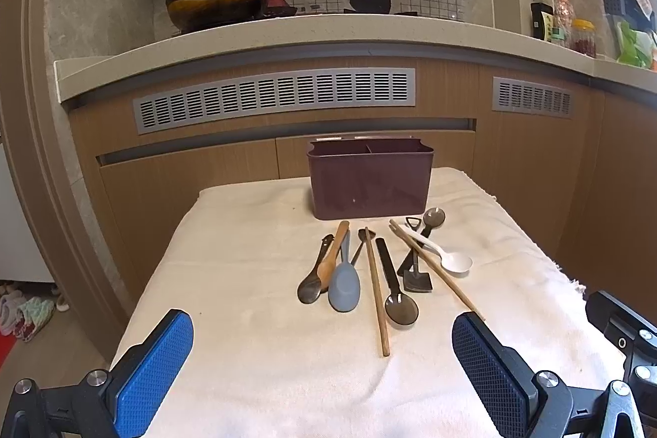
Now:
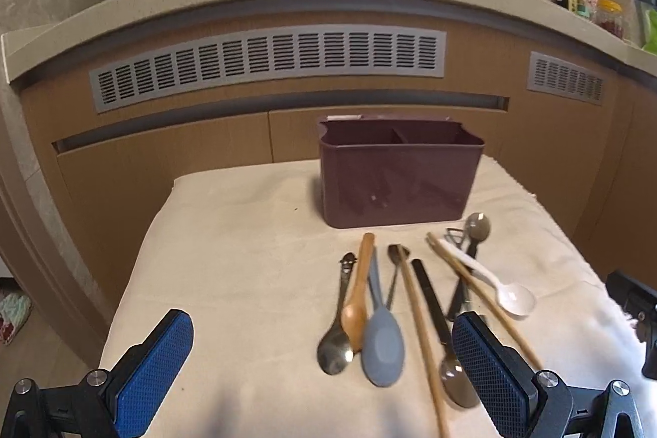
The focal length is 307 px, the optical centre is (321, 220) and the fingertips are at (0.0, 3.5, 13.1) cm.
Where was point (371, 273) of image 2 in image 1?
[343, 245]
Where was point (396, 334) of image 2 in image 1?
[354, 277]
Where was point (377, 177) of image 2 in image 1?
[359, 187]
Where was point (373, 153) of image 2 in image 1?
[345, 160]
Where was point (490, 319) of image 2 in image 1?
[432, 275]
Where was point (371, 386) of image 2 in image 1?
[334, 311]
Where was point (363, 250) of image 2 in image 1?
[339, 231]
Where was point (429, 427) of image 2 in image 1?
[374, 339]
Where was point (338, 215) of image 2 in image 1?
[324, 210]
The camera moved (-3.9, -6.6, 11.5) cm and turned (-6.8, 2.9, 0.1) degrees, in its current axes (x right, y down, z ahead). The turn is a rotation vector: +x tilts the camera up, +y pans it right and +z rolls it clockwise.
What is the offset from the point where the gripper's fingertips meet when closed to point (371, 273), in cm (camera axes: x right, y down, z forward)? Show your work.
Match in image 1: (343, 245)
Lens distortion: small
Corrected for the turn = (343, 245) rotated by (6.8, -2.9, -0.1) degrees = (327, 208)
Shift in y = 208 - 273 = -65 px
Pixels from centre = 208 - 220 = -12 px
Depth = (focal length · move down - pixels from centre · move ahead) / shift = (307 · (-6.6) - (-12) · 11.5) / (-65) = (-2026.2 - (-138)) / (-65) = -1888.2 / (-65) = 29.0 cm
Right of the camera = (x - centre x) · depth / focal length = (371 - 321) · 29.0 / 307 = 4.7 cm
Down from the camera = (y - centre y) · depth / focal length = (273 - 220) · 29.0 / 307 = 5.0 cm
Offset = (right, down, depth) - fingertips = (4.7, 5.0, 29.0) - (0.0, 3.5, 13.1) = (4.7, 1.5, 15.9) cm
Would closing now pinch that exact spot? no
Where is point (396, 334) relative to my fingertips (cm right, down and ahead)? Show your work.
Match in image 1: (354, 277)
Lens distortion: too large to triangulate
Depth ≈ 22.4 cm
Right of the camera ≈ 5.9 cm
Down from the camera ≈ 8.9 cm
Offset = (right, down, depth) - fingertips = (5.9, 8.9, 22.4) - (0.0, 3.5, 13.1) = (5.9, 5.4, 9.3) cm
Would closing now pinch that exact spot? no
